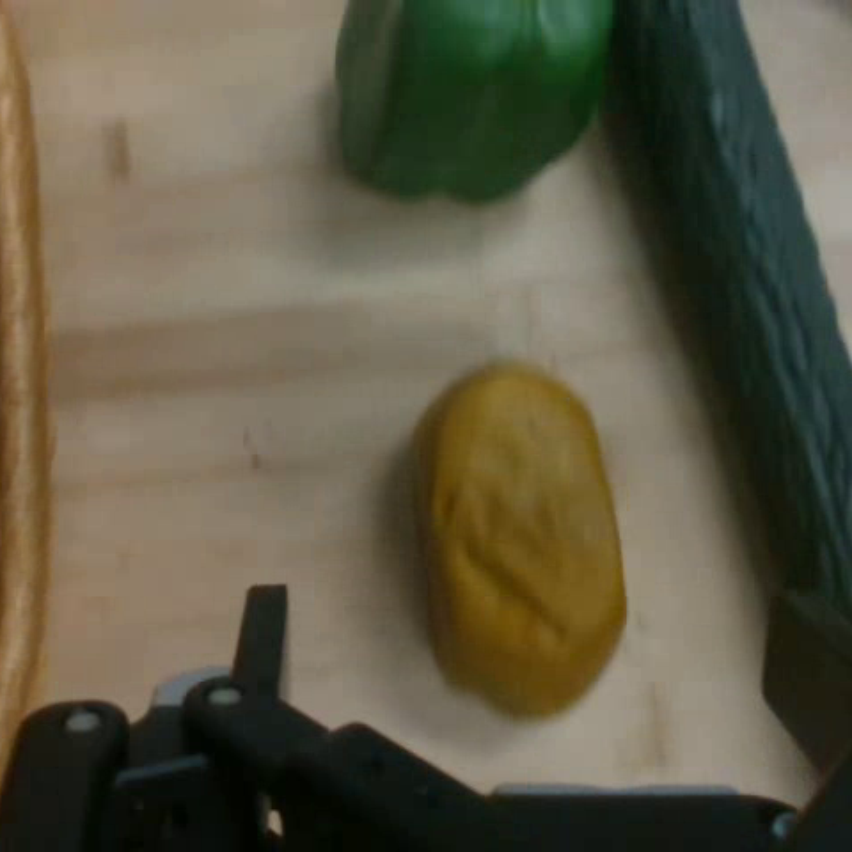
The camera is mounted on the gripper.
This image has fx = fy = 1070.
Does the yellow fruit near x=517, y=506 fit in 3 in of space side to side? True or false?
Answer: true
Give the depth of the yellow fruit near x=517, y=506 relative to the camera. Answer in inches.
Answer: 10.6 in
